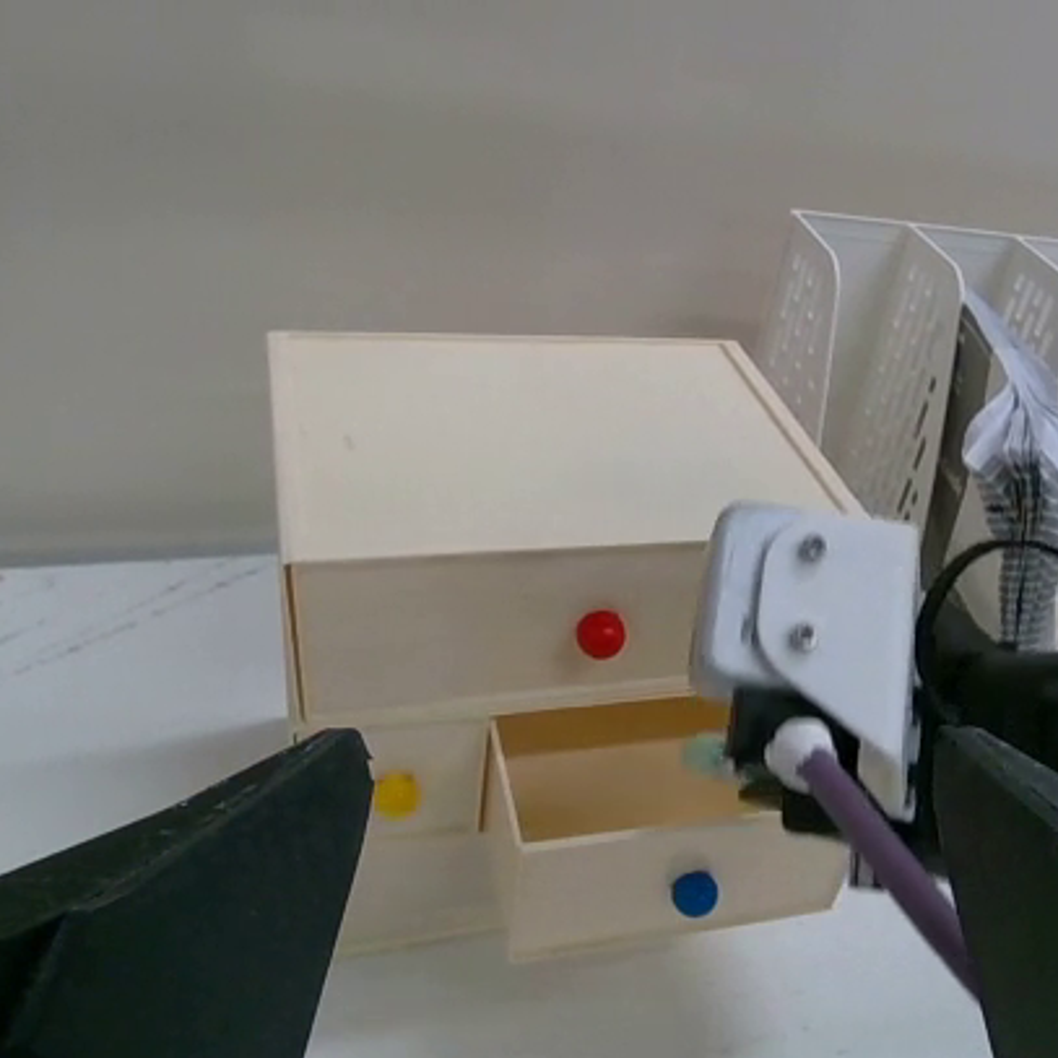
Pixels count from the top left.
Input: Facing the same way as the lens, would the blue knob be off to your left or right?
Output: right
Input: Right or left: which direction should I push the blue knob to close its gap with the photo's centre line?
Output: left
